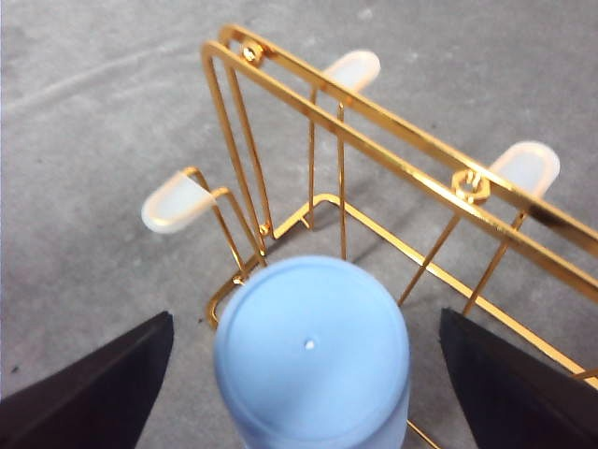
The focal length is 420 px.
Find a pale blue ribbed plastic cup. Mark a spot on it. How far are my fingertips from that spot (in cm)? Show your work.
Where the fingertips would meet: at (309, 324), depth ≈ 12.3 cm
Pale blue ribbed plastic cup: at (312, 345), depth ≈ 11.9 cm
Forward = object depth - fingertip depth = 11.9 - 12.3 = -0.4 cm
Right of the fingertips ≈ 0.1 cm
Down from the fingertips ≈ 0.5 cm
Distance = sqrt(forward^2 + right^2 + down^2) = sqrt((-0.4)^2 + 0.1^2 + 0.5^2) = 0.6 cm
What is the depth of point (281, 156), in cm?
34.6
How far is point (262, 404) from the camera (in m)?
0.113
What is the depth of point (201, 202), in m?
0.153
